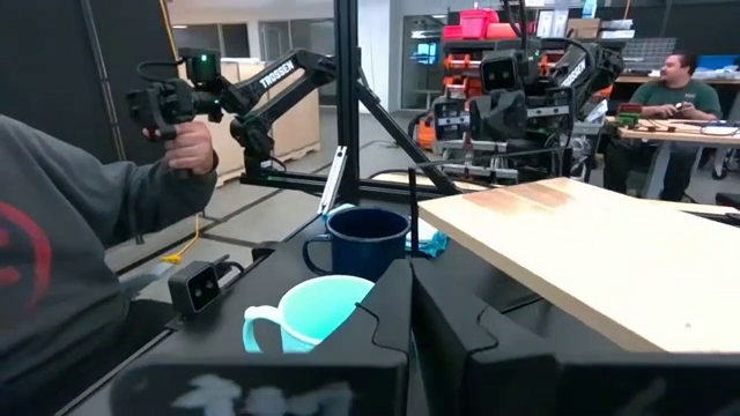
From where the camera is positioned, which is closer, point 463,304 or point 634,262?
point 463,304

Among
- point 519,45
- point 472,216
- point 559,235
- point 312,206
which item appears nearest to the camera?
point 559,235

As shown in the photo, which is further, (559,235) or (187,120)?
(187,120)

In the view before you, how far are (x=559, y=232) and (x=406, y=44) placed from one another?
15.390 feet

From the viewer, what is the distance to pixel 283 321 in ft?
0.881

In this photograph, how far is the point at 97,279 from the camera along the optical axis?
0.668m

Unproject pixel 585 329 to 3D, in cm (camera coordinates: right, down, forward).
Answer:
(22.7, 12.8, 39.6)

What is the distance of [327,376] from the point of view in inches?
1.38

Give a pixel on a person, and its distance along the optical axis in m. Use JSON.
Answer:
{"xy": [69, 231], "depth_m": 0.612}

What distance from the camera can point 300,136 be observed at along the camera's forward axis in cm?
373.9

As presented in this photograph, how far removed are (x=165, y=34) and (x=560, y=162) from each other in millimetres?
2640

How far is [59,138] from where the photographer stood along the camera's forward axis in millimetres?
1907

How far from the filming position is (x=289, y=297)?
293 mm

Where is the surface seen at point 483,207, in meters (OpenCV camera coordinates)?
(0.098, -0.002, 0.328)

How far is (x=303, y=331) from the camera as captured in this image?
0.306m

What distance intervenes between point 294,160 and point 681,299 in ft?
12.400

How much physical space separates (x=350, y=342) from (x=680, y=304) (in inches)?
8.57

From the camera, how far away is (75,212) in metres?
0.631
